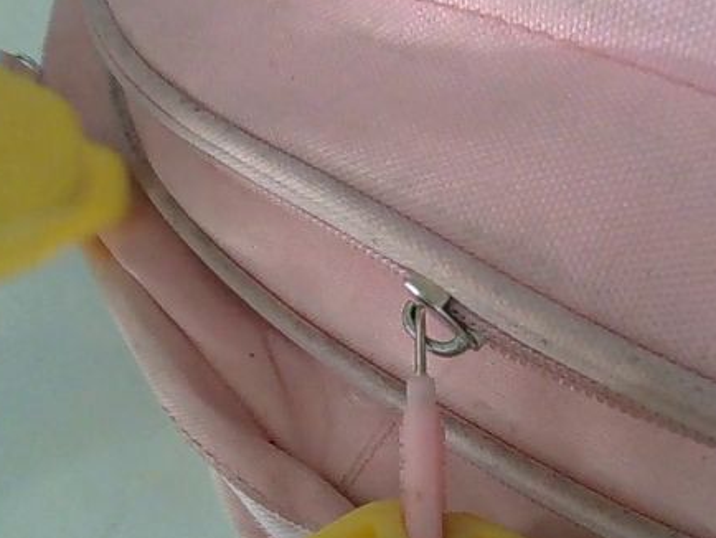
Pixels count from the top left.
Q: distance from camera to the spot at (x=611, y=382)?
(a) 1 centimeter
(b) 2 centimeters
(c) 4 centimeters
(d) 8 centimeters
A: d
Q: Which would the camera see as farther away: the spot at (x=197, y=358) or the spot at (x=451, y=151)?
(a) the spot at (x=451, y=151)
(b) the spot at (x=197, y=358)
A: b
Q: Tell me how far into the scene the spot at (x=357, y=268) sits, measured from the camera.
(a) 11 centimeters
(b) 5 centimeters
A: a
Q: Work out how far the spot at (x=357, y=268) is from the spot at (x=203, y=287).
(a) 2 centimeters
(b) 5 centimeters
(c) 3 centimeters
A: b
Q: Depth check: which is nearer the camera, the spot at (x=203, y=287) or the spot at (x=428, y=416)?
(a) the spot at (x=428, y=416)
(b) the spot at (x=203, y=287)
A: a
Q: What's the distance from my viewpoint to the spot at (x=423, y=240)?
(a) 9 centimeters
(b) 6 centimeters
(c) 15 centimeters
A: a
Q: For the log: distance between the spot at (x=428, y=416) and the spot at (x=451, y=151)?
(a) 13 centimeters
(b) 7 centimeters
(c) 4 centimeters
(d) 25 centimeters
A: c
